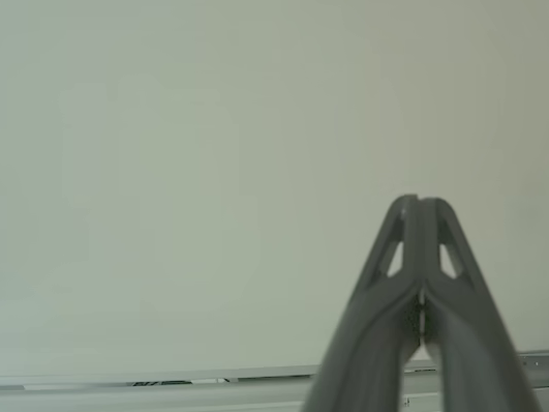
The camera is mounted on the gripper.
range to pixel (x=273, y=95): 651 millimetres.
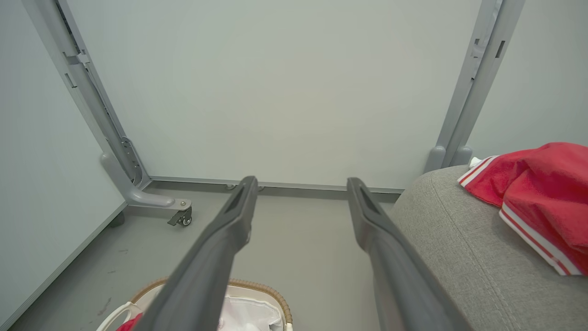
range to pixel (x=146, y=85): 619 millimetres.
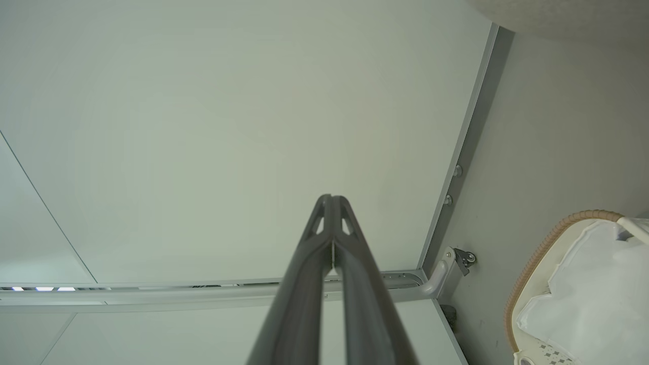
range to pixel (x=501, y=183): 619 millimetres.
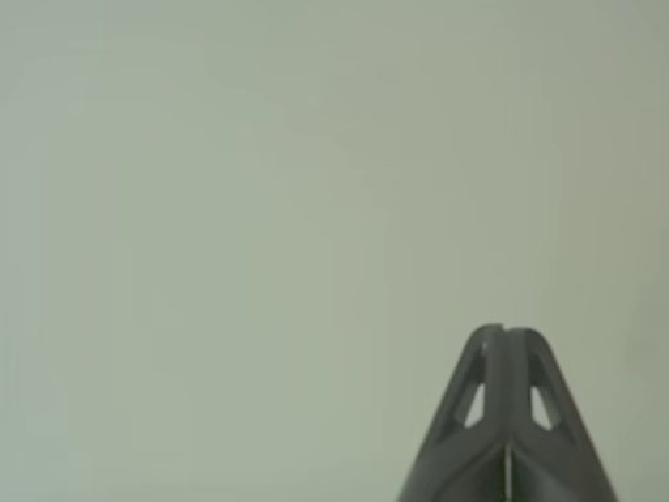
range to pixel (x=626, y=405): 736 millimetres.
